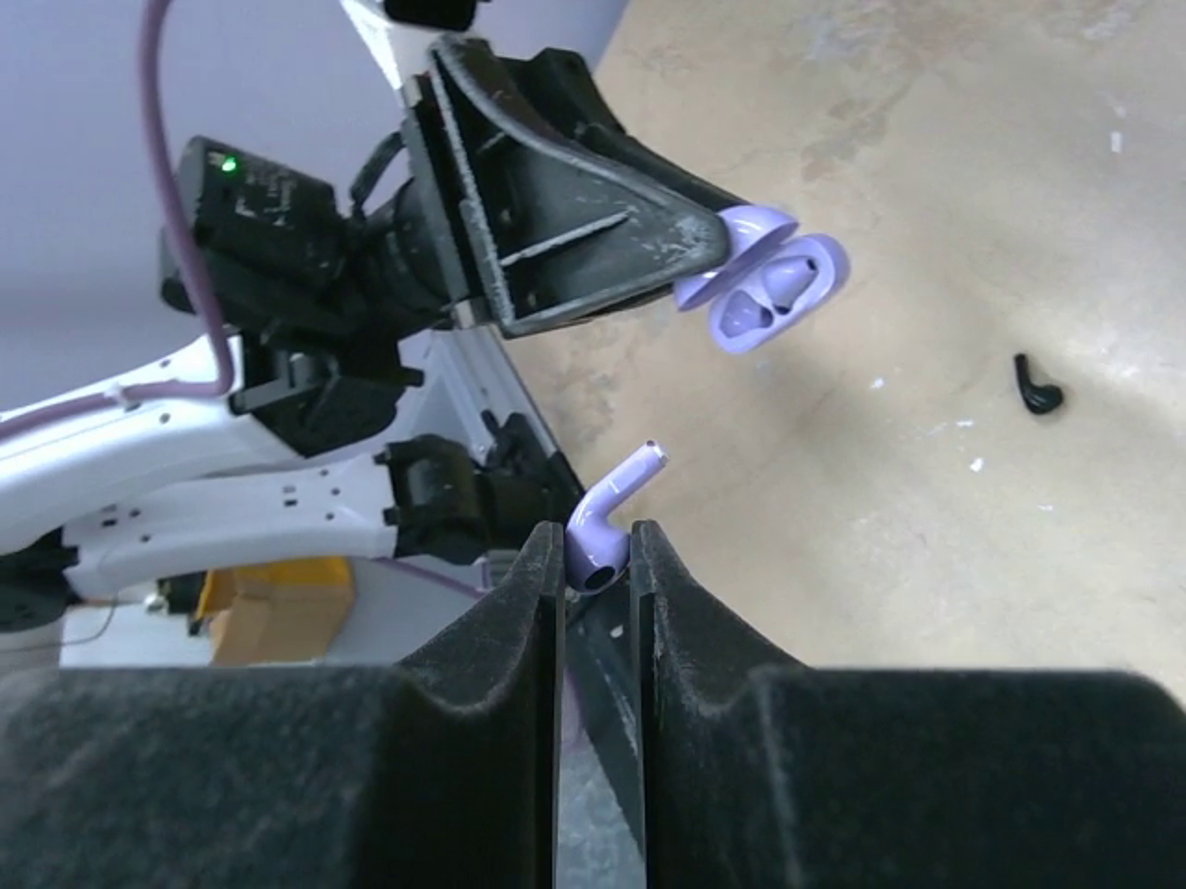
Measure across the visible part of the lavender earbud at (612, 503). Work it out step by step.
True size ≈ 2.9 cm
Endpoints: (578, 592), (632, 453)
Size in pixels = √((632 − 578)² + (592 − 453)²) = 149 px
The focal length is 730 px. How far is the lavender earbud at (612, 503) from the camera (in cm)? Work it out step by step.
Distance = focal length × true size ÷ size in pixels = 730 × 2.9 ÷ 149 = 14.2 cm
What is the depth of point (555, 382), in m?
0.643
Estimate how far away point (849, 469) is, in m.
0.415
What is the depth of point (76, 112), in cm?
52.6
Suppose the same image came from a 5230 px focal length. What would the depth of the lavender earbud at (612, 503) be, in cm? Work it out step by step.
Distance = focal length × true size ÷ size in pixels = 5230 × 2.9 ÷ 149 = 101.8 cm
